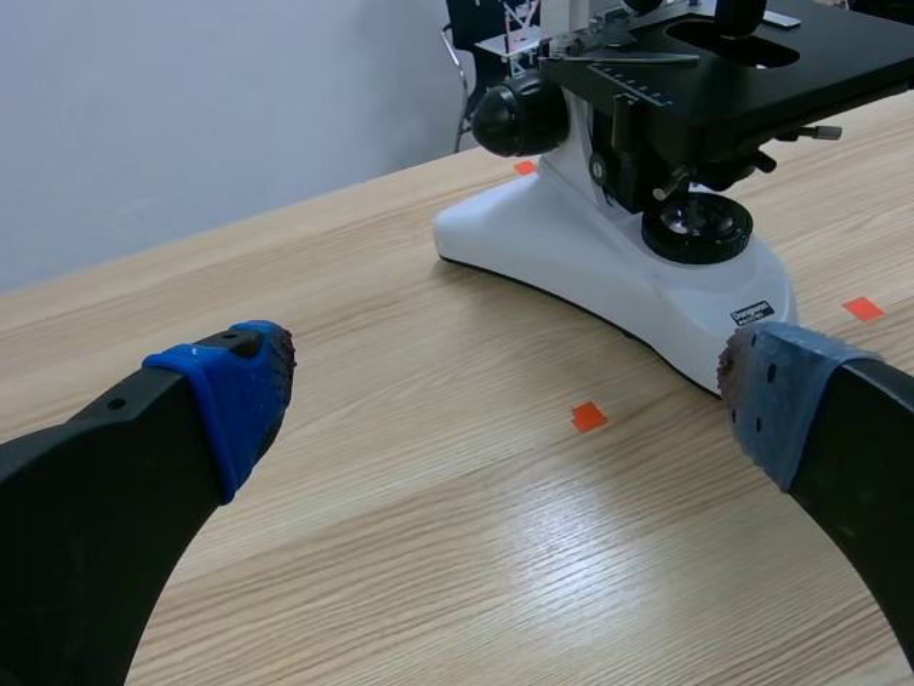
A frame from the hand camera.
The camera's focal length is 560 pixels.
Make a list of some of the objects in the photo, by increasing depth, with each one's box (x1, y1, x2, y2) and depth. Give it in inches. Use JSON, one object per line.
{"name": "white and black microscope", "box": [434, 0, 914, 393], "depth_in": 9.8}
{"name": "orange tape piece", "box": [573, 402, 607, 434], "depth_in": 14.0}
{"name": "orange tape piece", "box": [844, 297, 884, 322], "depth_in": 15.2}

